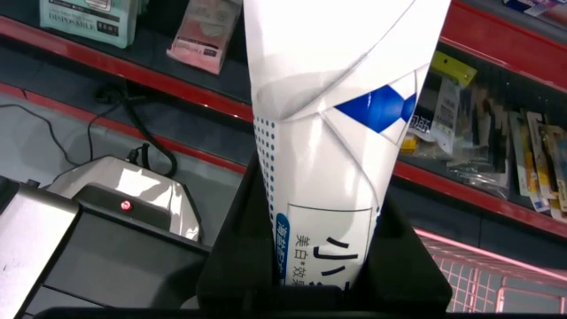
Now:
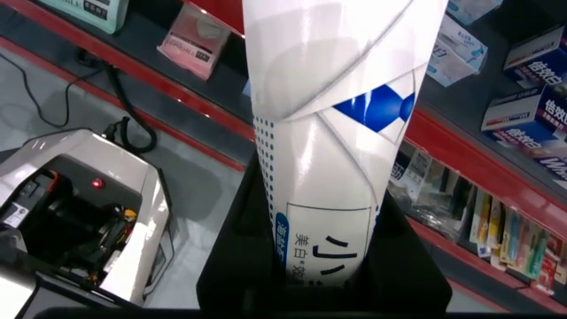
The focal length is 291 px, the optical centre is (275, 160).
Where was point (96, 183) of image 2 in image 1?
[124, 206]
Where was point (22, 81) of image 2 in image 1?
[48, 131]
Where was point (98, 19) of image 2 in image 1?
[111, 36]
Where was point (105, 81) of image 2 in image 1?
[123, 114]
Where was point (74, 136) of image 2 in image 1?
[99, 164]
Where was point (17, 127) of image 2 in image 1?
[46, 171]
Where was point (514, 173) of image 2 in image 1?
[553, 42]
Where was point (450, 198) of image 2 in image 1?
[487, 149]
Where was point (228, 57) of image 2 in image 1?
[233, 52]
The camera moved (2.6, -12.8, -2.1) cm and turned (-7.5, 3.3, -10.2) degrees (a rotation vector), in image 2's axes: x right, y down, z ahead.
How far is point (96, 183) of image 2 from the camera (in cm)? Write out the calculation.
Match in image 1: (124, 206)
Lens distortion: small
Corrected for the turn = (124, 206) rotated by (7.5, -3.3, 10.2) degrees = (101, 139)
Shift in y = 139 − 183 = -44 px
Pixels from centre = 139 − 160 = -21 px
Depth = (focal length × move down − pixels from centre × move ahead) / shift = (291 × (-12.8) − (-21) × (-2.1)) / (-44) = (-3724.8 − 44.1) / (-44) = -3768.9 / (-44) = 85.7 cm
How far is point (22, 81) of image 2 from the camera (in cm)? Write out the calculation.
Match in image 1: (48, 131)
Lens distortion: small
Corrected for the turn = (48, 131) rotated by (7.5, -3.3, 10.2) degrees = (25, 44)
Shift in y = 44 − 81 = -37 px
Pixels from centre = 44 − 160 = -116 px
Depth = (focal length × move down − pixels from centre × move ahead) / shift = (291 × (-12.8) − (-116) × (-2.1)) / (-37) = (-3724.8 − 243.6) / (-37) = -3968.4 / (-37) = 107.3 cm
